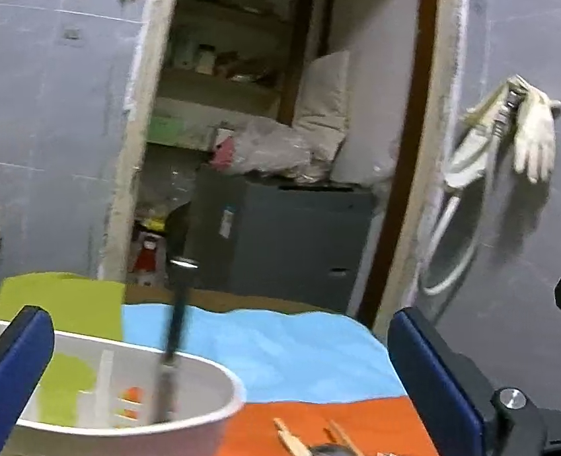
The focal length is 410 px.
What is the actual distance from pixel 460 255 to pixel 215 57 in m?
1.54

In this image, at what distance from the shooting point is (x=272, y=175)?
51.96 inches

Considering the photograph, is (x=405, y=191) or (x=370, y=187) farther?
(x=370, y=187)

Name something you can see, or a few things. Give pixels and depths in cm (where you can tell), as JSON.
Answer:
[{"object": "dark-handled utensil", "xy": [174, 343], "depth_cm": 20.3}, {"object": "open doorway", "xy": [281, 112]}]

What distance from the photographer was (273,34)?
1992 mm

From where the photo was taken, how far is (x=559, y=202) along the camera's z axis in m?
0.73

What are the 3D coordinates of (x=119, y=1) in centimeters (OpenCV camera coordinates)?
(-27.9, -40.8, 60.7)

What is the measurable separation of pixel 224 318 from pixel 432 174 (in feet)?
2.25

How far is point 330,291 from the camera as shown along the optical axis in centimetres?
139.7

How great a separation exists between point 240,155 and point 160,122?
2.252ft

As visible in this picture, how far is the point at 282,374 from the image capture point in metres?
0.42

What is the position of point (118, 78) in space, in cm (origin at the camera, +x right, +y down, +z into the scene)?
(-28.5, -26.6, 64.9)

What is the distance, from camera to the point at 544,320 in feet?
2.40

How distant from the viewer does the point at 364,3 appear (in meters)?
1.55

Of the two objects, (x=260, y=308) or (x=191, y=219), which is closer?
(x=260, y=308)

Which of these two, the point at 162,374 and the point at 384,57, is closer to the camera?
the point at 162,374

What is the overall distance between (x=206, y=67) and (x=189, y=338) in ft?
5.78

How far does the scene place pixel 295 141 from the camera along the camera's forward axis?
4.396 feet
